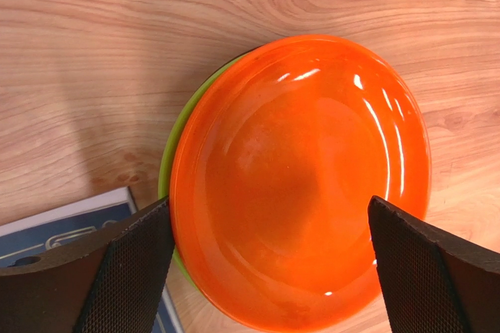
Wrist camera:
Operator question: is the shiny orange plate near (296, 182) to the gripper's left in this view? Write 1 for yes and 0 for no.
0
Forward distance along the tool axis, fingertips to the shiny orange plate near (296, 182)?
~0.018 m
